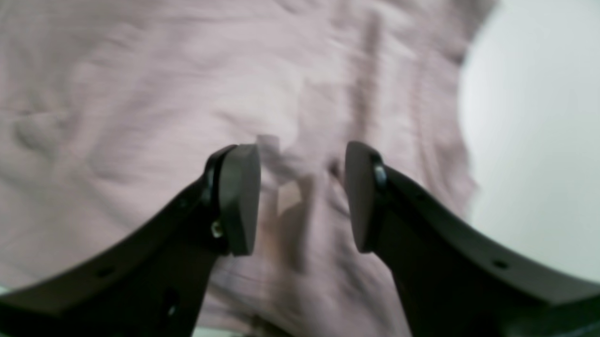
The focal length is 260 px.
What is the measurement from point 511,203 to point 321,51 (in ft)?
0.576

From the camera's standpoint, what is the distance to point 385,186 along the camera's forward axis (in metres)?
0.084

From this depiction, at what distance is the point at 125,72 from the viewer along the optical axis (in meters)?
0.162

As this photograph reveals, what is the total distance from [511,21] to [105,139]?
0.287 m

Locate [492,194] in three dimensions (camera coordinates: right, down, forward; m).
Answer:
(0.139, 0.019, 0.187)

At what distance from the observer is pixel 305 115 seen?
0.563ft

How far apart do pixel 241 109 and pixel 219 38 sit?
1.94 inches

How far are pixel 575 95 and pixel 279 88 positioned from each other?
22.4 centimetres

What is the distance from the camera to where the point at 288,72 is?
6.86 inches

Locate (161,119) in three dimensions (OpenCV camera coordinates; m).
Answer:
(-0.086, -0.031, 0.162)

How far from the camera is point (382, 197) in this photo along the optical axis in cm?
8.3

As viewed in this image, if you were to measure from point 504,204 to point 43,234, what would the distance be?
11.77 inches

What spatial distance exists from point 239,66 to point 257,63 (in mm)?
12

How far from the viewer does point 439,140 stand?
0.590 ft

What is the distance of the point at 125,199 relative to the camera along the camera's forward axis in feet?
0.481

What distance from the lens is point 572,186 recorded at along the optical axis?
0.632 feet

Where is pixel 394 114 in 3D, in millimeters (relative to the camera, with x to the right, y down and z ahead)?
(63, -36, 175)

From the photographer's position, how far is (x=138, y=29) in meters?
0.166
